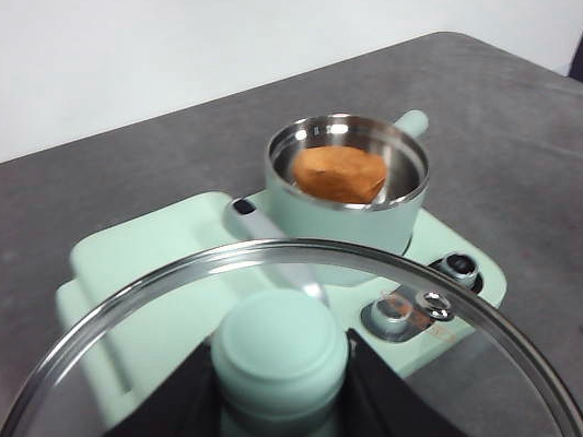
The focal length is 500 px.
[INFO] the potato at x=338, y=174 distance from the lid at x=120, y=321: 0.344 m
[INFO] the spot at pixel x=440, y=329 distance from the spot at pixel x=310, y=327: 0.074 m
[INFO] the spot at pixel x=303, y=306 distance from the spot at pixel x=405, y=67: 0.932 m
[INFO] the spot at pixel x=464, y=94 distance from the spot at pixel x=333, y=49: 0.255 m
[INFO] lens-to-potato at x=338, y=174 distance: 0.484 m
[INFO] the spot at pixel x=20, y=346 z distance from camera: 0.466 m
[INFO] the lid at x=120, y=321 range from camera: 0.165 m
